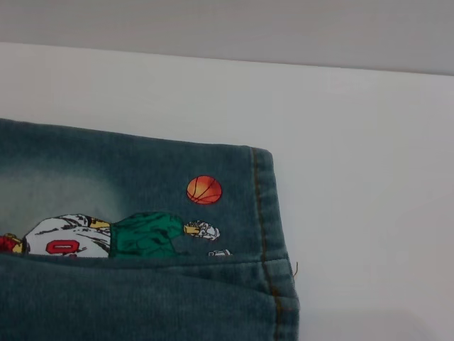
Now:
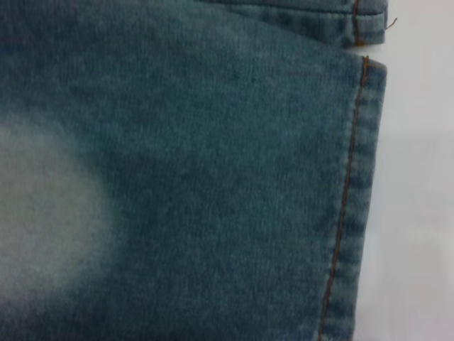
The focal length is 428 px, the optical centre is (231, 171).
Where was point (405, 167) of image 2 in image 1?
out of view
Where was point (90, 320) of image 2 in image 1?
out of view
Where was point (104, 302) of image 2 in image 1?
out of view
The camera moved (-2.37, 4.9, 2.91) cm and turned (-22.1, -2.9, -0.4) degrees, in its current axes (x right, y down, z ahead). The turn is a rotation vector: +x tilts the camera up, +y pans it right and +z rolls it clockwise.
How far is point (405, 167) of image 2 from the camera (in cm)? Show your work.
Match in image 1: out of view, so can't triangulate
Depth ≈ 18.4 cm
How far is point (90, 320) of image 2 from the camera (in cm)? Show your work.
Match in image 1: out of view, so can't triangulate
Depth ≈ 16.7 cm
